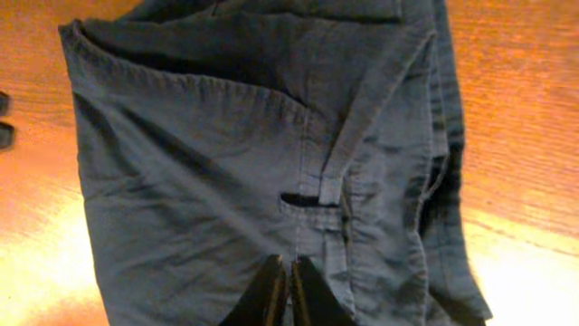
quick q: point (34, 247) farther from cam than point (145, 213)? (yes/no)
yes
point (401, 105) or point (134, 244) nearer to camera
point (401, 105)
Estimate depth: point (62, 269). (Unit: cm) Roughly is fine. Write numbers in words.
thirty-one centimetres
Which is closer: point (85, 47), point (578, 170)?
point (578, 170)
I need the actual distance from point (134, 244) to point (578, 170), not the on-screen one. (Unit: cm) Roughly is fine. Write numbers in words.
thirty centimetres
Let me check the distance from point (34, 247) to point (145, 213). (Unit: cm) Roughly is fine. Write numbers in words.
nineteen centimetres
